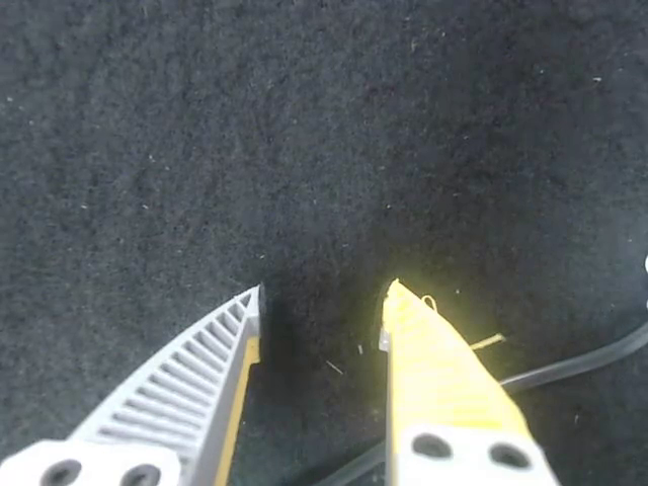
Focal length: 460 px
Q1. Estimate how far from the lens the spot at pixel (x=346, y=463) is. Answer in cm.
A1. 13 centimeters

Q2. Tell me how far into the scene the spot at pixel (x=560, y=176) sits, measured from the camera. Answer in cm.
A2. 14 centimeters

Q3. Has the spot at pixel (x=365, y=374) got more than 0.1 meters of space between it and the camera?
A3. yes

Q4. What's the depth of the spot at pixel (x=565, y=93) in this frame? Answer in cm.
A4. 14 centimeters

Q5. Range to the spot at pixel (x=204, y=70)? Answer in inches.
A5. 5 inches

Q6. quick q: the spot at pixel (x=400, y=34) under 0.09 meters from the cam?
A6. no

